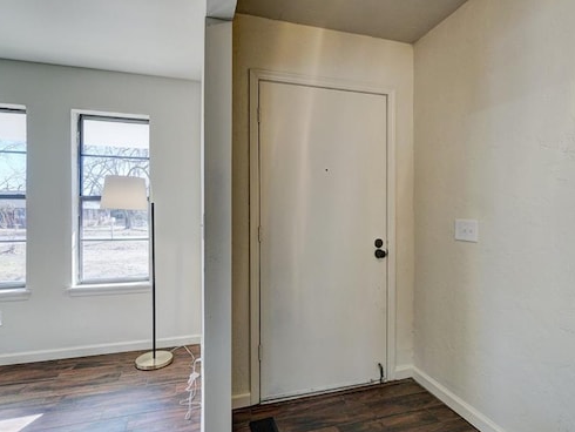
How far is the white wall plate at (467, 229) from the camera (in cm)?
189.5
